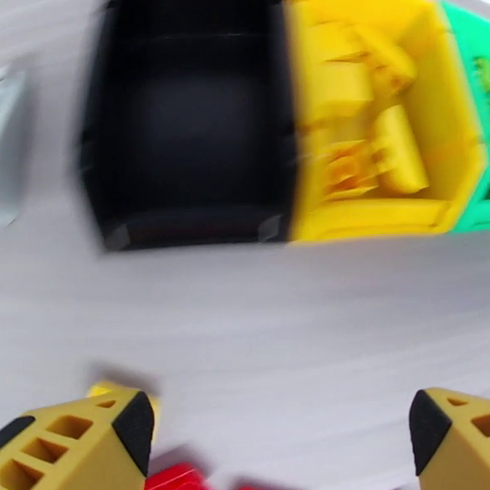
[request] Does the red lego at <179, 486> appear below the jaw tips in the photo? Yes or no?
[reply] yes
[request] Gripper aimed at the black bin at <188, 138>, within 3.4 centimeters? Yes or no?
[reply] no
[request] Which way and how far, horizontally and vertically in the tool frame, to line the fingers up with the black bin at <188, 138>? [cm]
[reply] left by 5.8 centimeters / up by 4.6 centimeters
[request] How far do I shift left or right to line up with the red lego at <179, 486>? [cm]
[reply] left by 6.7 centimeters
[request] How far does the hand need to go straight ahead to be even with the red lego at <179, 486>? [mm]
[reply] 42 millimeters
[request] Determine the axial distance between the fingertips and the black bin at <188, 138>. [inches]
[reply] 7.3 inches
